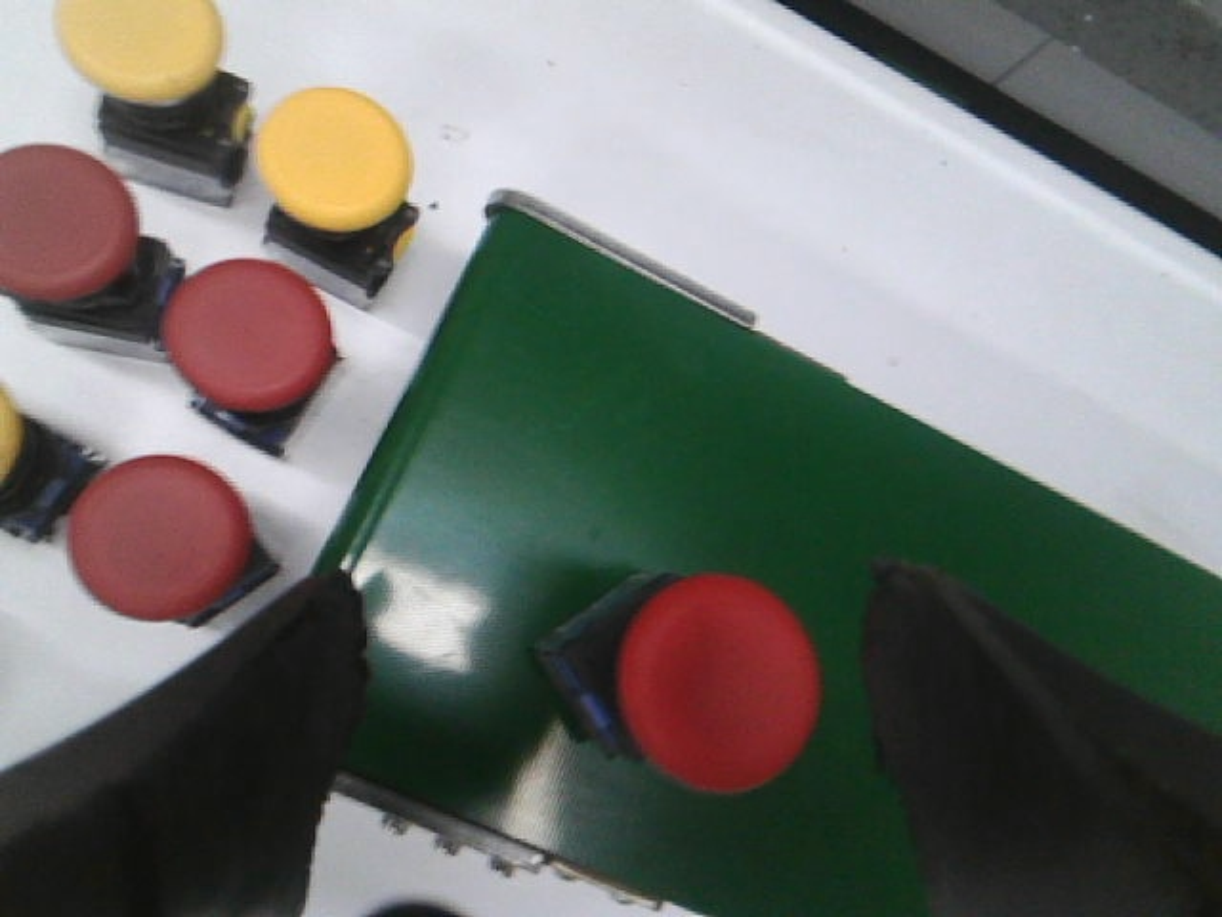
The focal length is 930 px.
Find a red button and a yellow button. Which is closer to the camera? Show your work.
Red button: at (718, 663), depth ≈ 18.1 cm
Yellow button: at (333, 153), depth ≈ 23.8 cm
Comparison: 18.1 < 23.8
Answer: red button
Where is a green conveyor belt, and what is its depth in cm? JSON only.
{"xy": [592, 430], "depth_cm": 25.4}
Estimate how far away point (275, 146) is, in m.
0.23
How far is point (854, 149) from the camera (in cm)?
37.6
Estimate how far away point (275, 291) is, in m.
0.23
